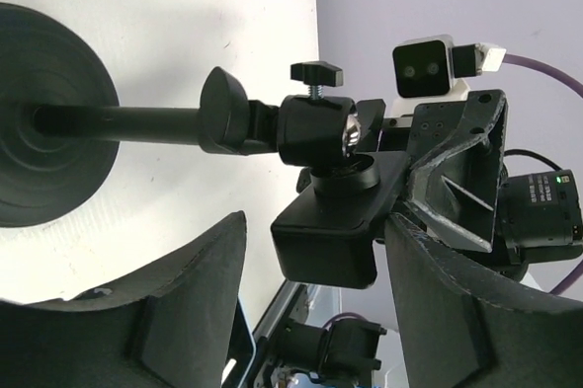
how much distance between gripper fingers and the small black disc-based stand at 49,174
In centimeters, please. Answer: 15.8
